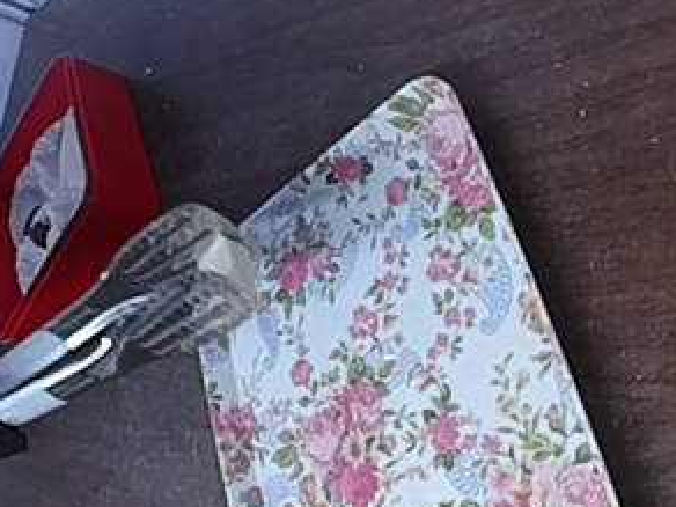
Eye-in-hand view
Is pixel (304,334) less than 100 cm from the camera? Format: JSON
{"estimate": true}
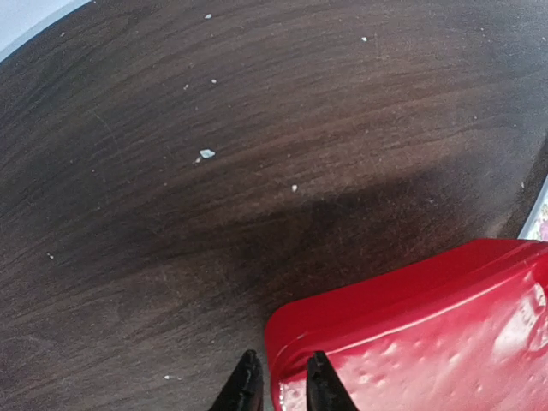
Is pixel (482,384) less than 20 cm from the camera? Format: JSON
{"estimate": true}
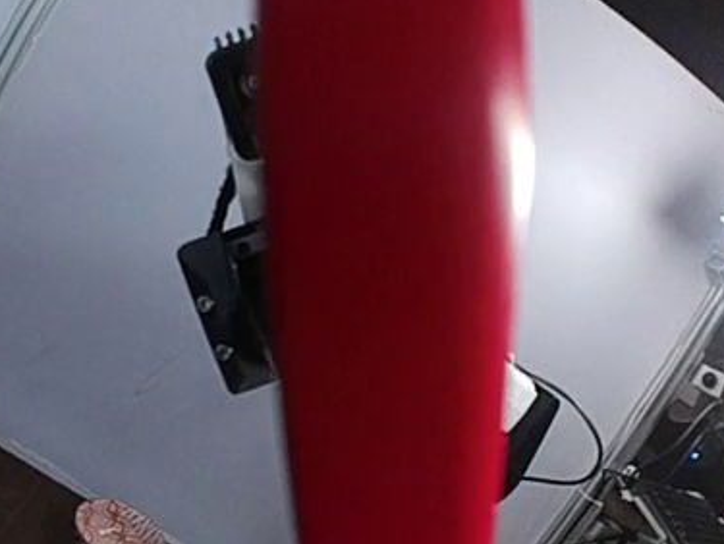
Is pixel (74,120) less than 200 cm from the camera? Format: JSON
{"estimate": true}
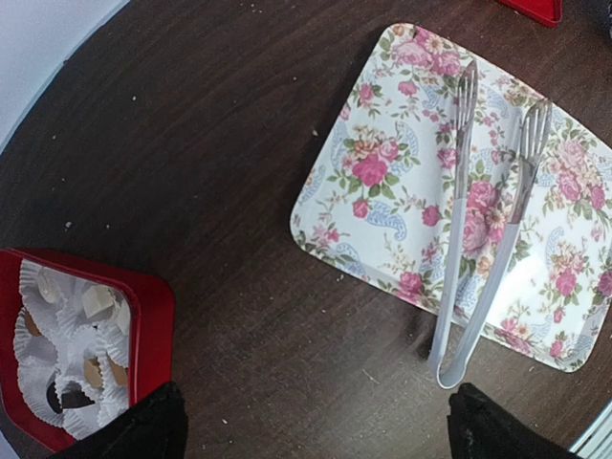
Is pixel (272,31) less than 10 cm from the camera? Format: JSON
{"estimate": false}
